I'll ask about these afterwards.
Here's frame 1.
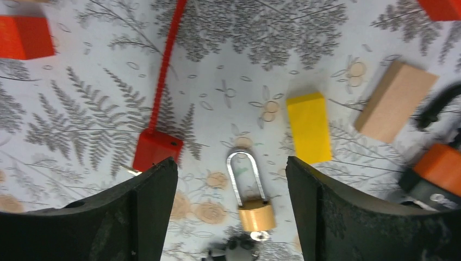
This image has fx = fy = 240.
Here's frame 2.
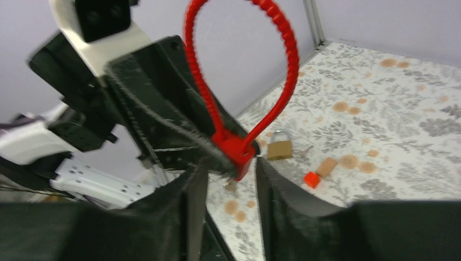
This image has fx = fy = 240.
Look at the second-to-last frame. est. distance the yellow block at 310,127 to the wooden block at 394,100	5.5cm.
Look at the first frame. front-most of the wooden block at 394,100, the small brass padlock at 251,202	The wooden block.
